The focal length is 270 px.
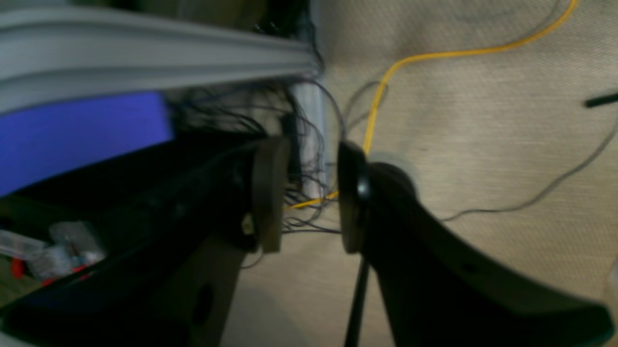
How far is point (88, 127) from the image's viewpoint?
0.579 feet

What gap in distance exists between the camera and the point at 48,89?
0.159 m

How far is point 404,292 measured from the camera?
71mm

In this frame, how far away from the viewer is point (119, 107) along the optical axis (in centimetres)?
19.2

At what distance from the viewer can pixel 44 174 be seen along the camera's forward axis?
0.157 m

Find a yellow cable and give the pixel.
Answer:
(436, 55)

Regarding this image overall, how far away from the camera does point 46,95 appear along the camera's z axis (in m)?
0.158

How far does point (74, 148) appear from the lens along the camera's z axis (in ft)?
0.556

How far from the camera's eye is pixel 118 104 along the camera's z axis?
0.631 feet
